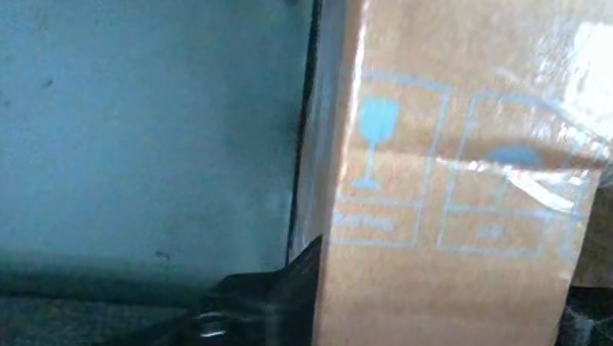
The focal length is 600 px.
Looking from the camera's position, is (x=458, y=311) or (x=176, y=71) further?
(x=176, y=71)

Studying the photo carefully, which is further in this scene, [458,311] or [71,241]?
[71,241]

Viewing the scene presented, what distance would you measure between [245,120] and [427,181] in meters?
0.187

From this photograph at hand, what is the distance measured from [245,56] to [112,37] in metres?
0.057

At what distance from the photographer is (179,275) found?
0.308m

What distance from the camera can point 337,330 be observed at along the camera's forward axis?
0.120 m

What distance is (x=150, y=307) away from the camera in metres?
0.306

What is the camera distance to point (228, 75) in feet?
0.932

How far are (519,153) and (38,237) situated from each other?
0.827 feet

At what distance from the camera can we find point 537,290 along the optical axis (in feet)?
0.385

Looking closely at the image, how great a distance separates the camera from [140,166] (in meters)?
0.292

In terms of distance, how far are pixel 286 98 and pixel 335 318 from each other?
182 mm

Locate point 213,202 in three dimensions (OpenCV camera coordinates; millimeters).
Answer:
(-45, 15, 300)

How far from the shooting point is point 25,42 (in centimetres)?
27.2

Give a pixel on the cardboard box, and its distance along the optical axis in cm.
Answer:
[469, 218], 11.4 cm

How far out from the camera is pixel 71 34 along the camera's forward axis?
0.895 ft

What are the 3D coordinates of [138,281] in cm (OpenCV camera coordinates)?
(-8.4, 5.5, 30.6)
